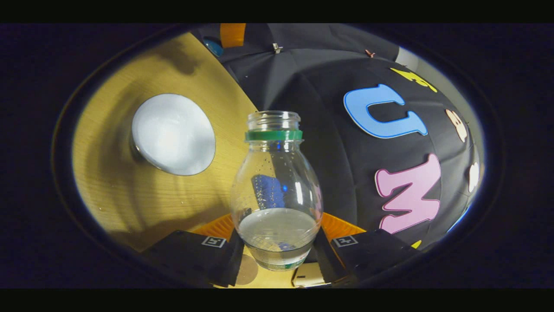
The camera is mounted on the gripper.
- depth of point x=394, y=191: 38 centimeters
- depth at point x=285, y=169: 8 centimeters
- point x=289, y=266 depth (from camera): 10 centimeters
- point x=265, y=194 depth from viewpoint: 8 centimeters
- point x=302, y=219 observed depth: 9 centimeters
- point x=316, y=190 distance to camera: 9 centimeters
